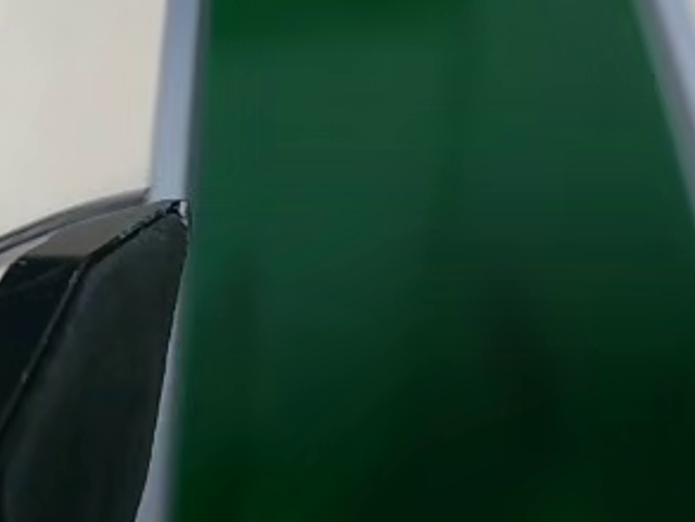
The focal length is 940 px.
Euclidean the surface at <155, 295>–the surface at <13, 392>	3 centimeters
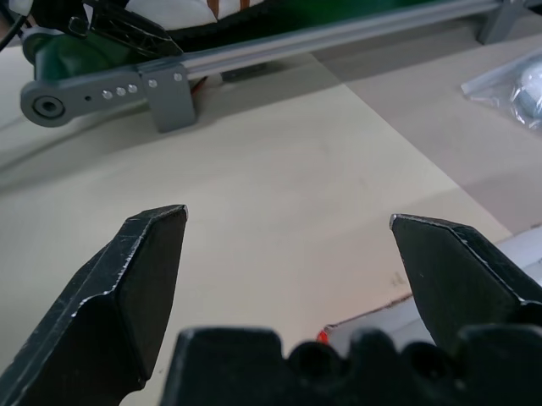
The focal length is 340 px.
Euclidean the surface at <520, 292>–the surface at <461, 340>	2 centimeters
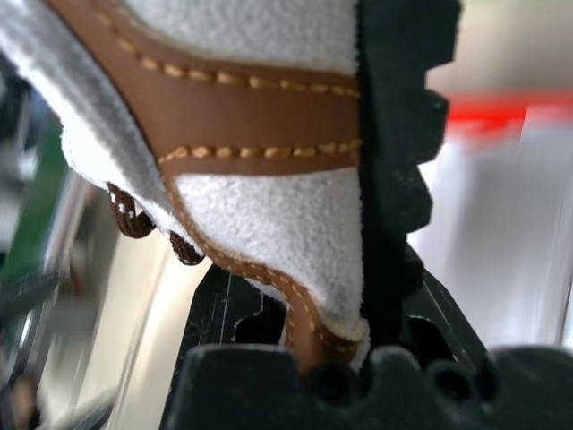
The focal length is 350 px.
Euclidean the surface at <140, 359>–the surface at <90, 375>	8 centimeters
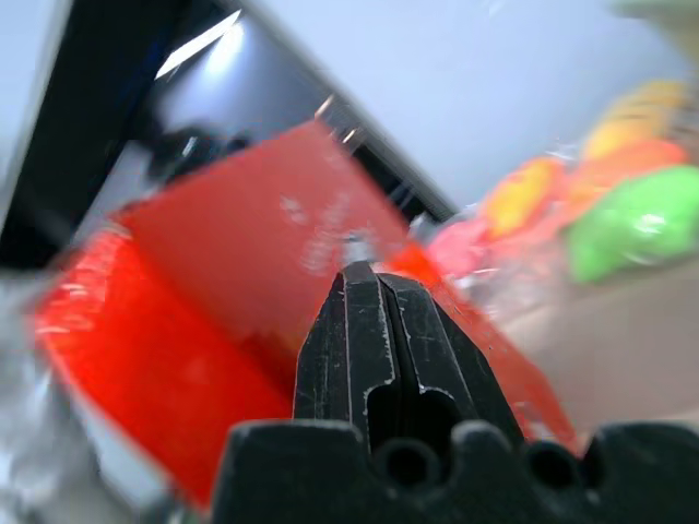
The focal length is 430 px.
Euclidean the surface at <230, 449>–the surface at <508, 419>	4 centimeters
